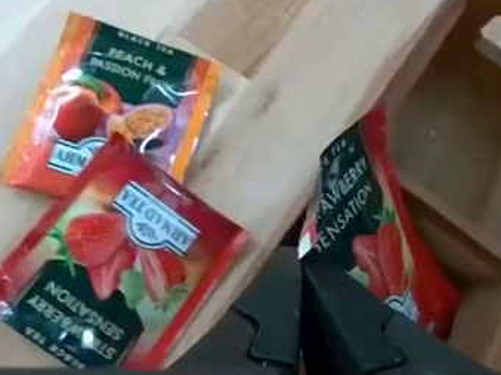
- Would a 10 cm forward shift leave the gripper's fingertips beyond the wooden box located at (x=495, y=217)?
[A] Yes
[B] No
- A
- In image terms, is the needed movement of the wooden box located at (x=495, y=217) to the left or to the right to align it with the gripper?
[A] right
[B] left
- B
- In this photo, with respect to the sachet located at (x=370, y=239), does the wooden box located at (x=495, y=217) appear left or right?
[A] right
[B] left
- A
